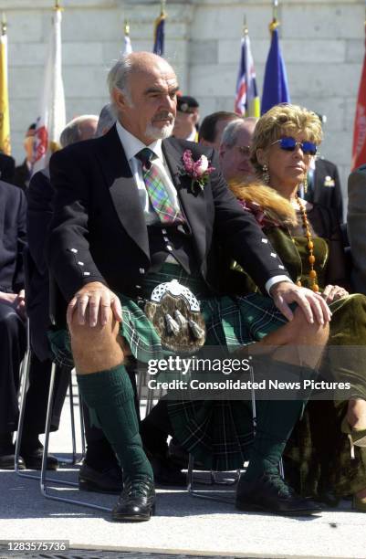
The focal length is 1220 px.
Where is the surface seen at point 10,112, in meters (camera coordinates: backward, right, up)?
(-13.80, -1.95, 1.88)

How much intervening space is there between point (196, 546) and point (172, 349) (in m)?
0.96

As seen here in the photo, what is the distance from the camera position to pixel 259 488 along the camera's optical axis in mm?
4449

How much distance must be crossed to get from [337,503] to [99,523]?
1.02 m

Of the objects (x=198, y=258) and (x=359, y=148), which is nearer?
(x=198, y=258)

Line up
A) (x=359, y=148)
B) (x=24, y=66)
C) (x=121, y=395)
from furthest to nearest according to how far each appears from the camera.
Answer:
1. (x=24, y=66)
2. (x=359, y=148)
3. (x=121, y=395)

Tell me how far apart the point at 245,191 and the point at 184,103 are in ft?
13.1

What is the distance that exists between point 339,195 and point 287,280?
5243mm

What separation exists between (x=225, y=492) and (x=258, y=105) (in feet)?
22.5

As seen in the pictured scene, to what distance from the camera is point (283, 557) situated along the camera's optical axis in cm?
364

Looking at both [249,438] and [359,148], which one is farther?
[359,148]

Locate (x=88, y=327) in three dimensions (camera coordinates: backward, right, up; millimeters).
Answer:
(-4203, -323, -165)

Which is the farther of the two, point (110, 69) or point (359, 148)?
point (359, 148)

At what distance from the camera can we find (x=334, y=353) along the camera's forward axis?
471 cm

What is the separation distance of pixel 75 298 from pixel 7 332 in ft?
5.48

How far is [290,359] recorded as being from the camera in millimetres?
4477

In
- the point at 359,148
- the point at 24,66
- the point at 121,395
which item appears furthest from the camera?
the point at 24,66

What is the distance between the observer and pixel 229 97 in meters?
13.4

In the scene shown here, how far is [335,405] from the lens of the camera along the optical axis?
15.3 ft

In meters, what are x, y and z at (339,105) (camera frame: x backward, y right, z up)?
(-13.21, 1.70, 1.88)

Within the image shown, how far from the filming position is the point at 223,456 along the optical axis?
486 centimetres

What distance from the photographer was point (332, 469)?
4.72 metres

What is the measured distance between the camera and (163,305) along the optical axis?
4617 mm
